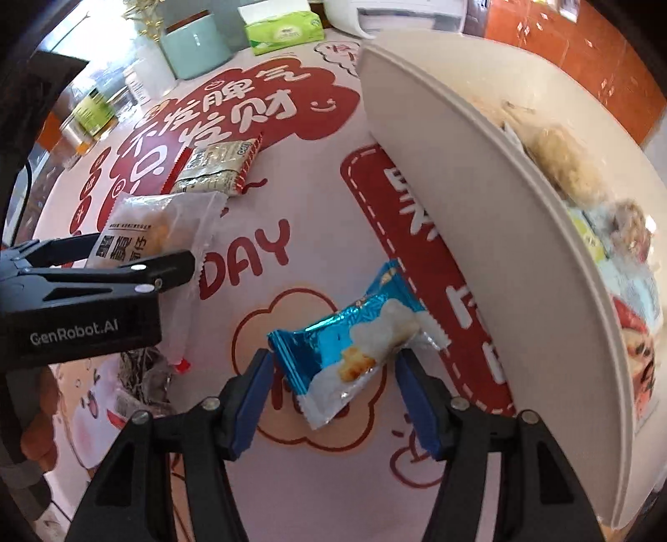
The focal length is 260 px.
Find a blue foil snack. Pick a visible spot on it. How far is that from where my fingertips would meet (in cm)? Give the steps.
Where the fingertips would meet: pixel (336, 356), depth ≈ 12.9 cm
Blue foil snack: pixel (327, 360), depth ≈ 10.7 cm
Forward = object depth − fingertip depth = 10.7 − 12.9 = -2.2 cm
Right of the fingertips ≈ -0.4 cm
Down from the fingertips ≈ -0.5 cm
Total distance = √(forward² + right² + down²) = √((-2.2)² + (-0.4)² + (-0.5)²) = 2.3 cm
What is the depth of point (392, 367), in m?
0.123
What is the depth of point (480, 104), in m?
0.156
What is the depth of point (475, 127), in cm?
6.7
